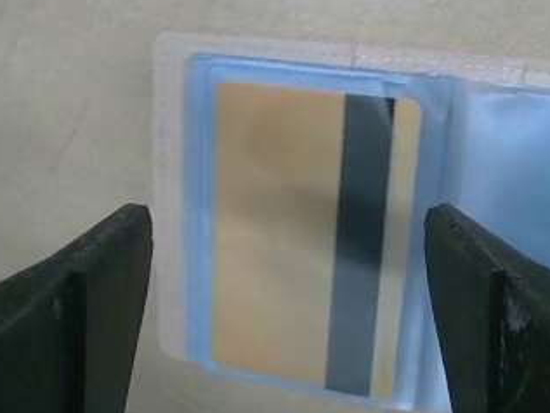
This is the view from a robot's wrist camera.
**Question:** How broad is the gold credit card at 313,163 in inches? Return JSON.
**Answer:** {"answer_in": 2.3}

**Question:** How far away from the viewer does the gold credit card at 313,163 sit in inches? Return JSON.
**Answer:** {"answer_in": 7.5}

